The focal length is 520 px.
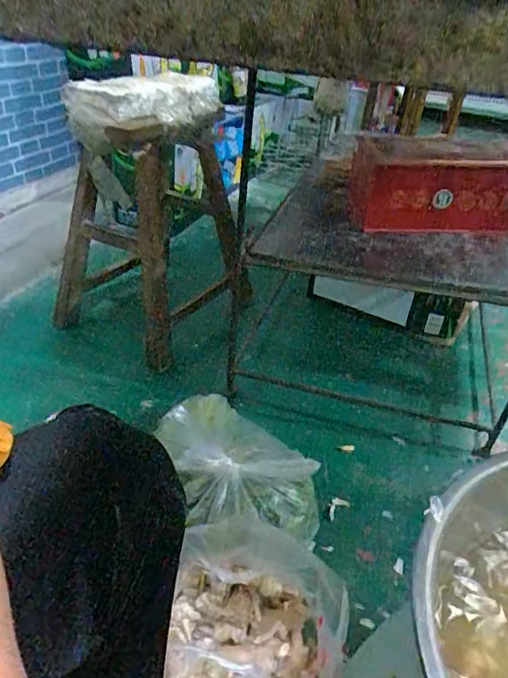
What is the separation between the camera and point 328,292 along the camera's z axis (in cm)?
125.3

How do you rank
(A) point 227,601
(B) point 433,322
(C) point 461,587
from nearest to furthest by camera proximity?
(C) point 461,587
(A) point 227,601
(B) point 433,322

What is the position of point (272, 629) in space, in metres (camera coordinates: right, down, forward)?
(0.022, 0.339, 0.608)

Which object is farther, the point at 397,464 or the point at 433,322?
the point at 433,322

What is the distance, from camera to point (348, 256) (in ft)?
2.705

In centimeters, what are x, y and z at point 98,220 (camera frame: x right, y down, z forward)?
(-30.1, -22.8, 100.6)

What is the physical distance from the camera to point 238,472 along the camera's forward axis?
692 millimetres

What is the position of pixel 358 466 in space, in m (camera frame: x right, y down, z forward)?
(0.177, 0.216, 0.880)

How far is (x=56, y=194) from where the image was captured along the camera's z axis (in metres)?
1.436

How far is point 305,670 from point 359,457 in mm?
386

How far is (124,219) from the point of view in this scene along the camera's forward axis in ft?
3.177

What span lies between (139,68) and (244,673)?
4.366 feet

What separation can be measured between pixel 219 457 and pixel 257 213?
3.863ft

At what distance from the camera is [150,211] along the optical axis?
3.009 ft

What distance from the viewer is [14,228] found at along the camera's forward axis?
134.0cm

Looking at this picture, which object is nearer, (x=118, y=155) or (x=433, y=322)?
(x=118, y=155)

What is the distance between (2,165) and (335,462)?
41.86 inches

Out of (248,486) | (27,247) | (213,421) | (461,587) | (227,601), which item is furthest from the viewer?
(27,247)

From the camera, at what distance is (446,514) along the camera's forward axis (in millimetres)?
312

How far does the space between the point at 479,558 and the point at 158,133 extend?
836mm

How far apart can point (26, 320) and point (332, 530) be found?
2.686 ft

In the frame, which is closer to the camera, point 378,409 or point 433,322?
point 378,409

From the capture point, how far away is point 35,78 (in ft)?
4.132
